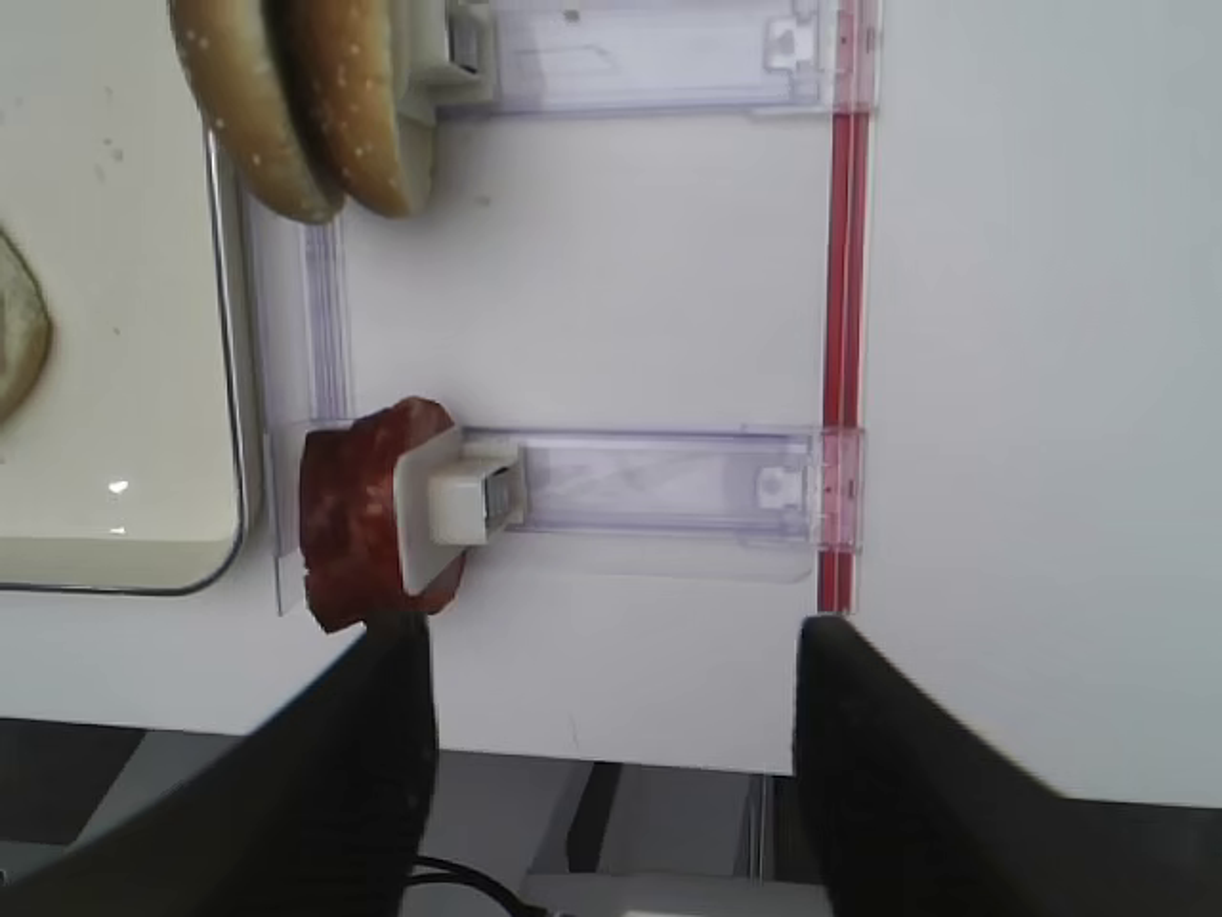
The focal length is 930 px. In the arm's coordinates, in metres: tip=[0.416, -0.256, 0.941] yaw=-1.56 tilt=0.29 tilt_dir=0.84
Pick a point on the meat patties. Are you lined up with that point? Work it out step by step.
Meat patties: at (354, 522)
Spot straight below the gripper: (733, 435)
Error right in the picture ≈ -0.095 m
Error up in the picture ≈ -0.017 m
Picture right, in the arm's axes = (cos(yaw), sin(yaw)) = (cos(-1.56), sin(-1.56)) = (0.011, -1.000)
Picture up, in the arm's axes = (-sin(yaw), cos(yaw)) = (1.000, 0.011)
Move = error right · picture right + error up · picture up = -0.095 · (0.011, -1.000) + (-0.017) · (1.000, 0.011) = (-0.018, 0.095) m
Target = tip + move = (0.416, -0.256) + (-0.018, 0.095) = (0.398, -0.161) m
Distance to move = √((-0.018)² + 0.095²) = 0.097 m
Lined up (within 0.02 m)? 0.097 ≥ 0.02, so no
